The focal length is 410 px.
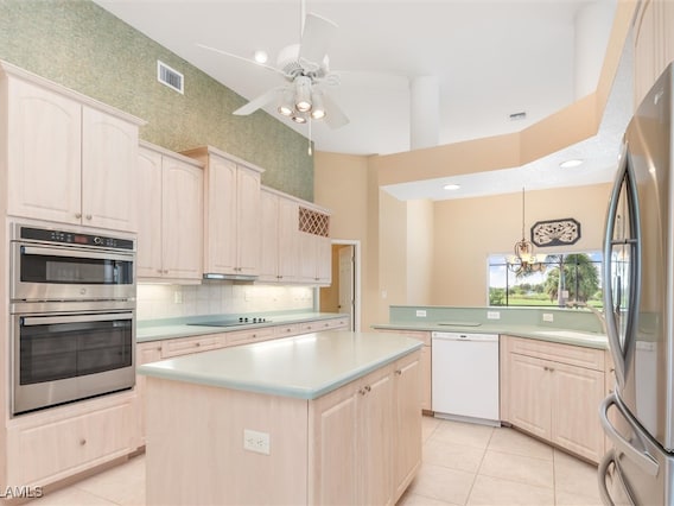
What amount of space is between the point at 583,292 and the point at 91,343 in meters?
8.32

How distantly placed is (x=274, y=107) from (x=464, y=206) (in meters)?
5.16

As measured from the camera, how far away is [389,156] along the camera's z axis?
425cm

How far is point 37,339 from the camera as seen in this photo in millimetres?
2404

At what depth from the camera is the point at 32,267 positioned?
94.4 inches

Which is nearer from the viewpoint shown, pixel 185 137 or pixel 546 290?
pixel 185 137

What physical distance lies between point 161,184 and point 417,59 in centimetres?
267

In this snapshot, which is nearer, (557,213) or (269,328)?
(269,328)

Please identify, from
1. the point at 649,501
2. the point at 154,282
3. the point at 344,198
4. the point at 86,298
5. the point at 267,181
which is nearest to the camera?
the point at 649,501

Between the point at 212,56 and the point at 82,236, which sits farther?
the point at 212,56

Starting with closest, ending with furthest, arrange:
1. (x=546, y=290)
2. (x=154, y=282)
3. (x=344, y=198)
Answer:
(x=154, y=282)
(x=344, y=198)
(x=546, y=290)

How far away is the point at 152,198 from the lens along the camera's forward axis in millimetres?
3451

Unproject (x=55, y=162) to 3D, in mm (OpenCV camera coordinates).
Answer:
(-1710, -551, 2530)

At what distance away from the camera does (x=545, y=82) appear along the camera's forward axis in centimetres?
447

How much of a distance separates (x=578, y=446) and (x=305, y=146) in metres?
5.02

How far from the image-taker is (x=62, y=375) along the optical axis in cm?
252

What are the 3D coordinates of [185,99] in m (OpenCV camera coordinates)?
(-1.52, -1.54, 4.17)

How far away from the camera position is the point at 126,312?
291 centimetres

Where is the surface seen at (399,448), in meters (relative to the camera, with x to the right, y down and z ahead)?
(0.34, 1.08, 2.29)

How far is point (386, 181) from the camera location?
4.22 m

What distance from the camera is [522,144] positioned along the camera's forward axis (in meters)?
3.57

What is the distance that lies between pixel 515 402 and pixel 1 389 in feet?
12.0

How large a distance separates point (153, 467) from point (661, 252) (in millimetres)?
1992
